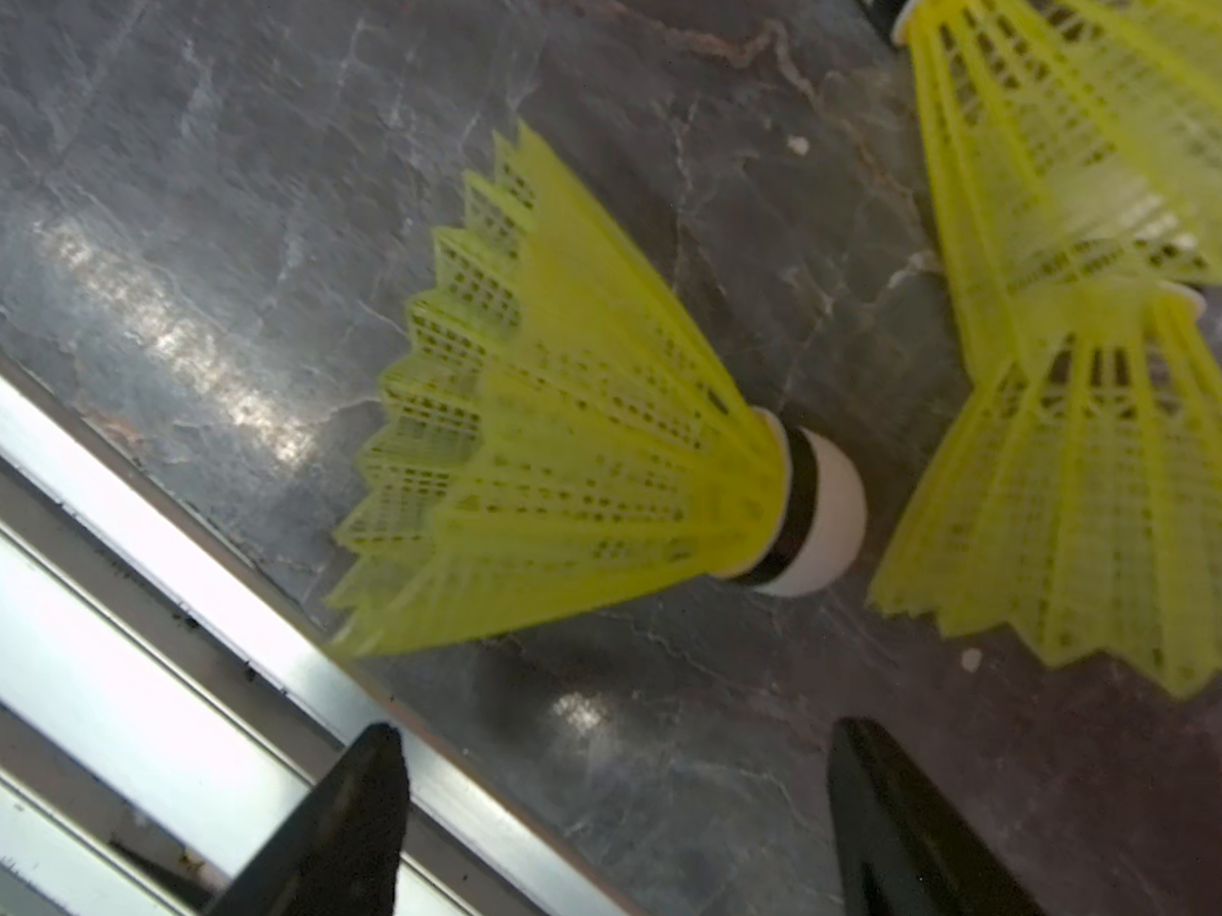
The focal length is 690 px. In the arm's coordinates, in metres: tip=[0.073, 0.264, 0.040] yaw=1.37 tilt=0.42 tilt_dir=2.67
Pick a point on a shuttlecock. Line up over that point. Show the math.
Shuttlecock: at (1048, 1)
Where the gripper would land: (598, 655)
Offset right in the image ≈ 0.063 m
Offset up in the image ≈ 0.102 m
Image right, in the arm's axes = (cos(yaw), sin(yaw)) = (cos(1.37), sin(1.37)) = (0.199, 0.980)
Image up, in the arm's axes = (-sin(yaw), cos(yaw)) = (-0.980, 0.199)
Move = offset right × image right + offset up × image up = 0.063 × (0.199, 0.980) + 0.102 × (-0.980, 0.199) = (-0.087, 0.082) m
New position = tip + move = (0.073, 0.264) + (-0.087, 0.082) = (-0.014, 0.346) m
Length of the move = √((-0.087)² + 0.082²) = 0.120 m
Lined up before the move (within 0.02 m)? 0.120 ≥ 0.02, so no
